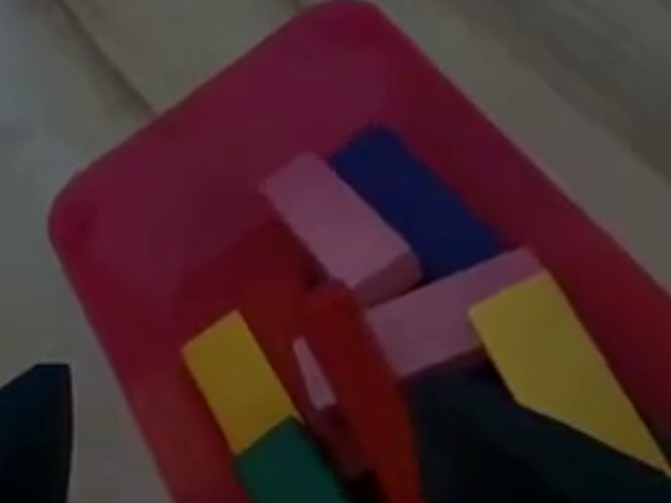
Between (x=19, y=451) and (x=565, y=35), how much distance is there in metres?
0.295

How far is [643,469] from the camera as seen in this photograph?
0.084 metres

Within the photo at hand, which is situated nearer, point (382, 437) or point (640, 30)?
point (382, 437)

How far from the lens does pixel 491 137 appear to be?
24.7 cm

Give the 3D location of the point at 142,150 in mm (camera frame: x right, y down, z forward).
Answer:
(-64, -34, 281)

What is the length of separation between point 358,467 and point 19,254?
0.186 metres

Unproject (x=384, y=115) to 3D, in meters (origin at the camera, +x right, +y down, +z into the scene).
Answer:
(0.016, -0.048, 0.312)

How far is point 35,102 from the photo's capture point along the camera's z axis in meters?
0.402

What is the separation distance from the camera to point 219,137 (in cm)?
29.4

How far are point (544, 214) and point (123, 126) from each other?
20.3 cm

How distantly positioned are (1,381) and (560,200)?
224 mm

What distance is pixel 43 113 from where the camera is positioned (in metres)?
0.398

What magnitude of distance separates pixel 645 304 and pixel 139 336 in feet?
0.483

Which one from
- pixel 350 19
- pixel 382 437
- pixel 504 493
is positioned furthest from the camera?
pixel 350 19

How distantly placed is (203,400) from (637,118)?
0.563 feet

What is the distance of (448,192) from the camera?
294 millimetres

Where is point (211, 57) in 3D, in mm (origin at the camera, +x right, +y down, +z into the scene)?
(-55, -86, 380)

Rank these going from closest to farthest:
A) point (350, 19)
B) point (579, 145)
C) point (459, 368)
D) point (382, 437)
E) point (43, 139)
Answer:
point (382, 437), point (459, 368), point (350, 19), point (579, 145), point (43, 139)

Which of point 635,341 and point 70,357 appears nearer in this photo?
point 635,341

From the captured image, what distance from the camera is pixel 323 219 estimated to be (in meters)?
0.289

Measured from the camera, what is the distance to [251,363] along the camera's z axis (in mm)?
286

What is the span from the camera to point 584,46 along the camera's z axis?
0.329 meters

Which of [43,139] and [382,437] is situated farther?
[43,139]
